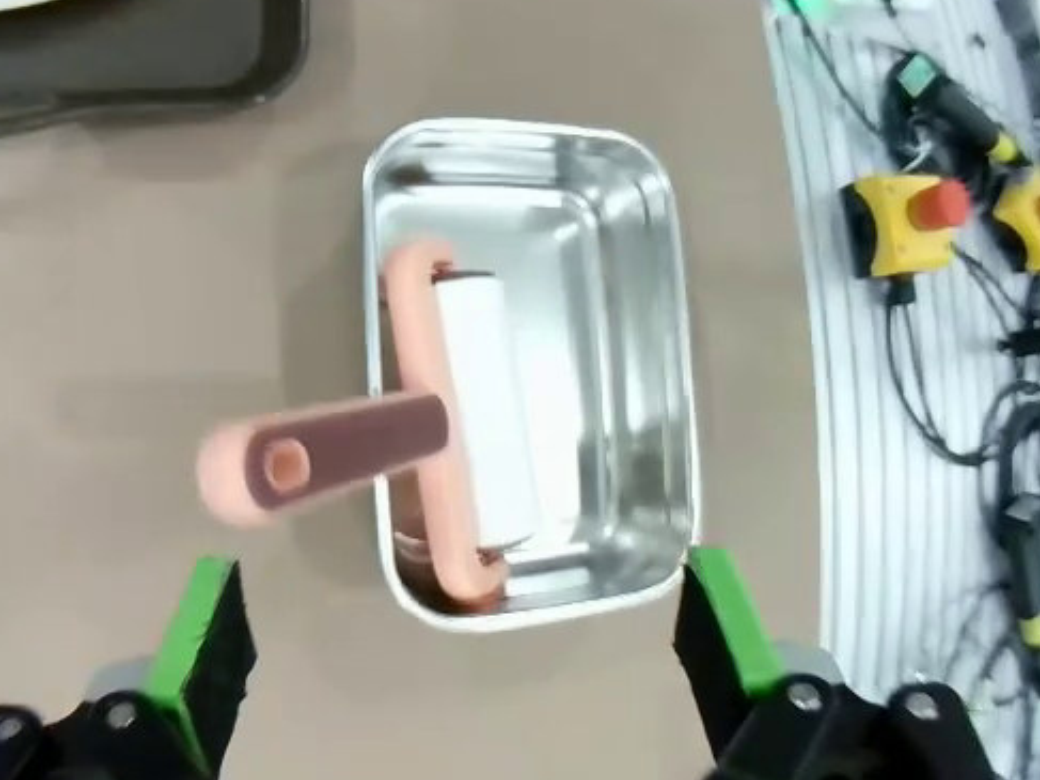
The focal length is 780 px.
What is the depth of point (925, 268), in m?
0.550
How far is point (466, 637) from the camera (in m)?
0.323
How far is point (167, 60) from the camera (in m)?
0.304
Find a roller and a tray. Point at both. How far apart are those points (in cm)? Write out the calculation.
Roller: at (455, 430), depth ≈ 27.4 cm
Tray: at (564, 210), depth ≈ 34.7 cm
Offset across the image ≈ 10.5 cm
Depth offset = 34.7 - 27.4 = 7.3 cm
Straight-line distance = √(offset across the image² + depth offset²) = √(10.5² + 7.3²) = 12.8 cm
